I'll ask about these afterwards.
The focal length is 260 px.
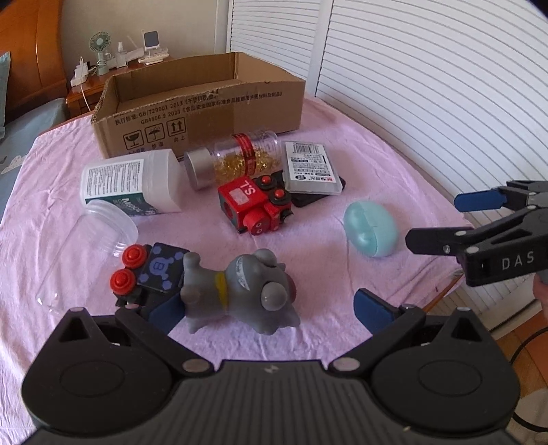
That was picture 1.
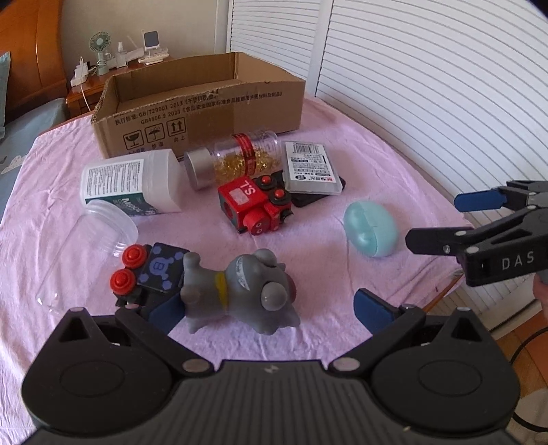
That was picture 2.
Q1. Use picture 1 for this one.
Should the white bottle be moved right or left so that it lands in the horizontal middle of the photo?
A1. Right

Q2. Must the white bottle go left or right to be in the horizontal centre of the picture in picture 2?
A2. Right

